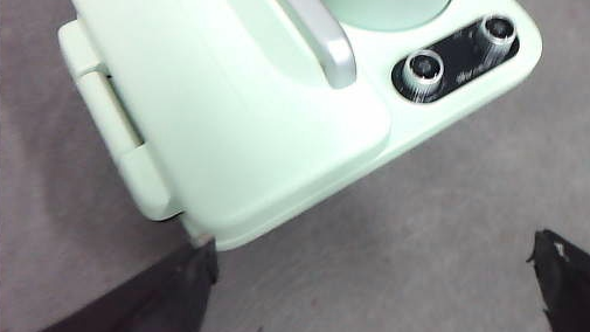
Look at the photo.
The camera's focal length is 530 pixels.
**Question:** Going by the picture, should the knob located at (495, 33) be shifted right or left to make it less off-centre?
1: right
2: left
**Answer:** 2: left

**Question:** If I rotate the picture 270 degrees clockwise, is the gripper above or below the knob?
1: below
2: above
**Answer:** 1: below

